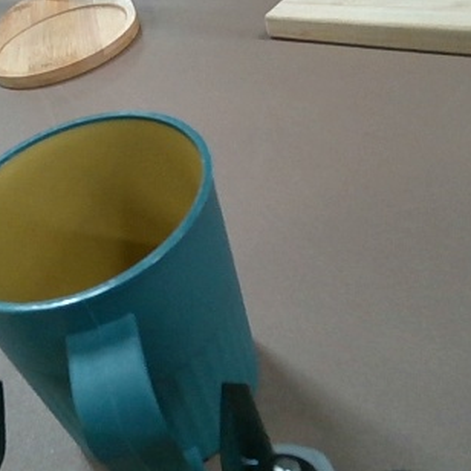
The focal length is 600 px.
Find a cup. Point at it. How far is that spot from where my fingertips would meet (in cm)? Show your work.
Where the fingertips would meet: pixel (109, 432), depth ≈ 16.4 cm
Cup: pixel (86, 251), depth ≈ 21.9 cm
Ahead = object depth − fingertip depth = 21.9 − 16.4 = 5.5 cm
Right of the fingertips ≈ -1.2 cm
Down from the fingertips ≈ -4.6 cm
Total distance = √(ahead² + right² + down²) = √(5.5² + (-1.2)² + (-4.6)²) = 7.3 cm
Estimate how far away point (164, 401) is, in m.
0.165
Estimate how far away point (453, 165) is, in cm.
27.1
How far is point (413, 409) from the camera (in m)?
0.192
